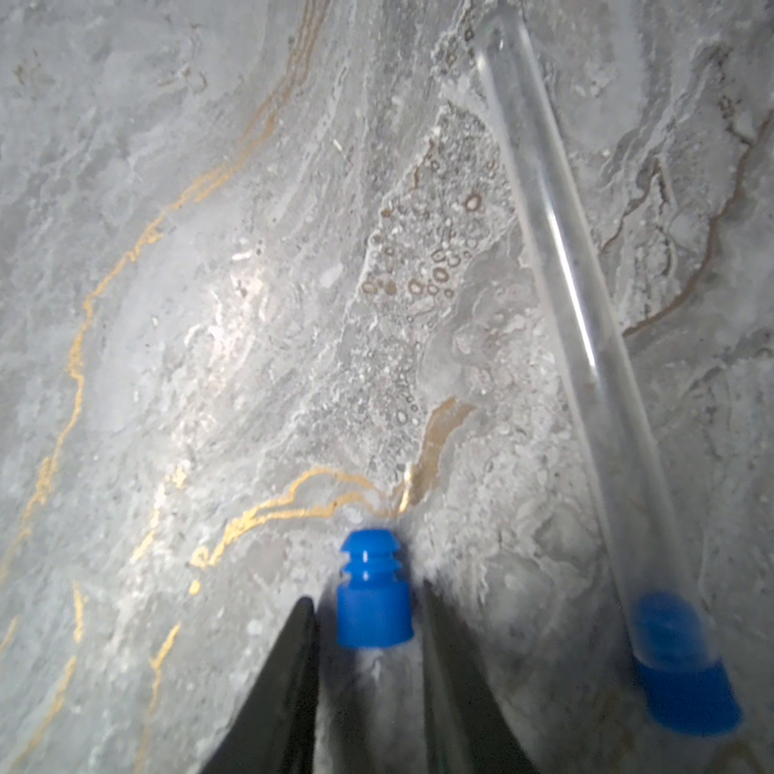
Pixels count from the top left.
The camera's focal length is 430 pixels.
If the test tube slides left in the image, does the sideways gap between it and the blue stopper get smaller? Yes.
Where would you grab the test tube, its right or left side, to pull it out toward the nearest side edge of the image? Right.
Sweeping upward from the bottom border of the picture, would the blue stopper be reached after the test tube? No.
